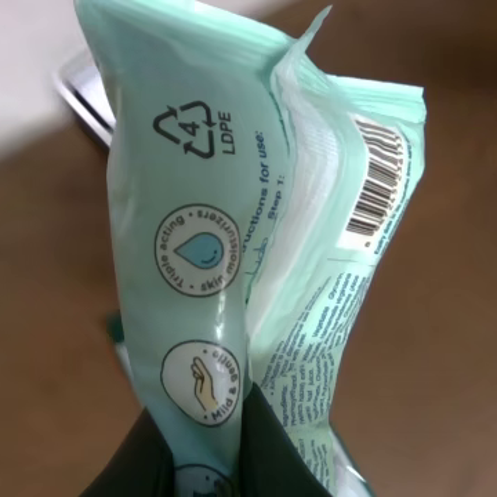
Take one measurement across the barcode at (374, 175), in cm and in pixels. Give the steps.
Actual size ≈ 2.8 cm
Edges: (368, 246), (380, 124)
Size in the image = √((380 − 368)² + (246 − 124)²) = 123 px
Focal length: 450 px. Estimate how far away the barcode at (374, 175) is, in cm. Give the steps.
Depth = focal length × actual size ÷ size in the image = 450 × 2.8 ÷ 123 = 10.2 cm
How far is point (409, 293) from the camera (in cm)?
42.4
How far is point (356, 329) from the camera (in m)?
0.415
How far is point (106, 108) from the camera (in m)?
0.449
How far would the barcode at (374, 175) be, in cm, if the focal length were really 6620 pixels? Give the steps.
Depth = focal length × actual size ÷ size in the image = 6620 × 2.8 ÷ 123 = 150.7 cm
